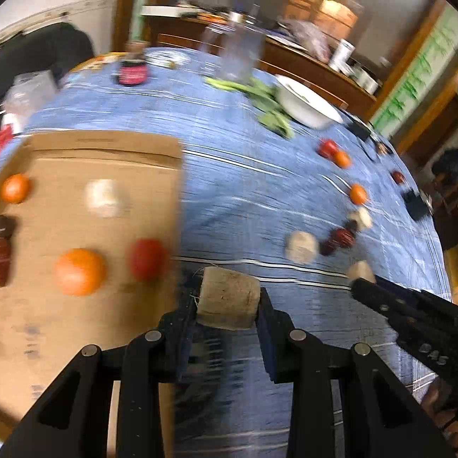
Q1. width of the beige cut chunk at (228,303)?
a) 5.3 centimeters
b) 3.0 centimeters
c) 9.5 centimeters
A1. b

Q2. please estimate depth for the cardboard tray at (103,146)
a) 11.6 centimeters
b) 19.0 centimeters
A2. b

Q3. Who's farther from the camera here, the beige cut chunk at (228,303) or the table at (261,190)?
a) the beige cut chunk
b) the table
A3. b

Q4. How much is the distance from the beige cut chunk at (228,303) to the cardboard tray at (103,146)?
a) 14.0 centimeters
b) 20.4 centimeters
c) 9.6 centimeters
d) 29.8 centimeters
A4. b

